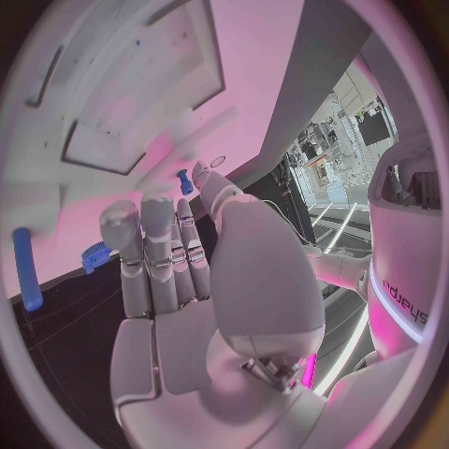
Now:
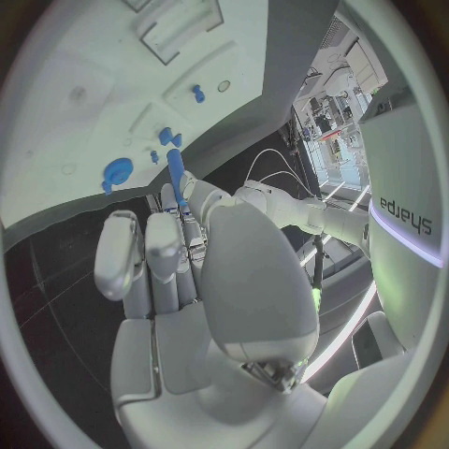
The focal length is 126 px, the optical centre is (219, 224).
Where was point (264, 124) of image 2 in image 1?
[257, 173]
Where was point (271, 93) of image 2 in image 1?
[269, 149]
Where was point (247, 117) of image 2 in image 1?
[241, 173]
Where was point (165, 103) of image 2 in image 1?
[143, 194]
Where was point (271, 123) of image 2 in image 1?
[264, 169]
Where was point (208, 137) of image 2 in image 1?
[198, 199]
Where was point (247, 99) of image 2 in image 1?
[243, 162]
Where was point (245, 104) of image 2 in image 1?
[240, 165]
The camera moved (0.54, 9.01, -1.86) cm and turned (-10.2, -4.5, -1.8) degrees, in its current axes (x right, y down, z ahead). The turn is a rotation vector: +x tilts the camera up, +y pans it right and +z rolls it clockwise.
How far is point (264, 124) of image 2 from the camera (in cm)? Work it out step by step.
Match in image 1: (257, 173)
Lens distortion: too large to triangulate
Depth ~ 42.5 cm
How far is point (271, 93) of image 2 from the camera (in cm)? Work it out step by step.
Match in image 1: (269, 149)
Lens distortion: too large to triangulate
Depth ~ 23.5 cm
